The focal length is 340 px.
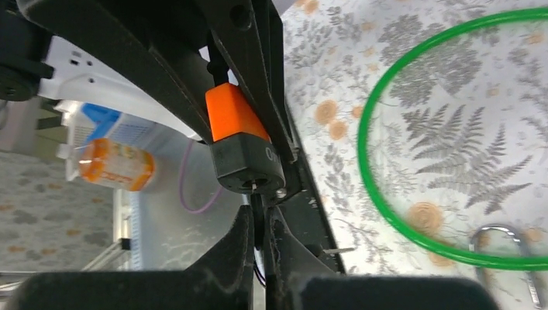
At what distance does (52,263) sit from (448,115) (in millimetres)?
2135

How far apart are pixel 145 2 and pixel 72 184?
93.94 inches

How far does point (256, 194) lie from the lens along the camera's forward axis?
0.488 feet

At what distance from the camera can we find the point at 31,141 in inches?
89.57

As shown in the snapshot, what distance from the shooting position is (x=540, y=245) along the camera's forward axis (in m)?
0.312

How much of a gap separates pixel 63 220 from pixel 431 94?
2196 millimetres

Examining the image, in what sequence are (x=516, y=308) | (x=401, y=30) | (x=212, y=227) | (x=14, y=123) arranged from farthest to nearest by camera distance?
(x=14, y=123)
(x=212, y=227)
(x=401, y=30)
(x=516, y=308)

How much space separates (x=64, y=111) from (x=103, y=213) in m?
1.113

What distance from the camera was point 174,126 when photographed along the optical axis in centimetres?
42.6

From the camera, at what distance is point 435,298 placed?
1.27 inches

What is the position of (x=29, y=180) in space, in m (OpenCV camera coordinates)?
(-1.484, 0.152, 1.959)

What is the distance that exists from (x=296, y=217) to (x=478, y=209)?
23.4 cm

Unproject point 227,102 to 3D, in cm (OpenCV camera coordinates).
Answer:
(-1.9, -2.2, 14.0)

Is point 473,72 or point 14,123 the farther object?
point 14,123

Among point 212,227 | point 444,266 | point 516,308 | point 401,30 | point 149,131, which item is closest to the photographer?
point 516,308

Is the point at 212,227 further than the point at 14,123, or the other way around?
the point at 14,123

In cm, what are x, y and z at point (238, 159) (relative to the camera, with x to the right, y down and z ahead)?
(-1.4, 0.2, 13.0)

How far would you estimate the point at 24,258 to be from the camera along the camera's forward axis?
1.737 metres

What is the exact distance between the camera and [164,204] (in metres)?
0.738

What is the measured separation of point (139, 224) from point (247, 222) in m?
0.751

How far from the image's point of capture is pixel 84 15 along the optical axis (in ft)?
0.350

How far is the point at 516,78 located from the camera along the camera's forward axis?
0.368 m

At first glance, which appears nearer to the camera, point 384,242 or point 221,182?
point 221,182
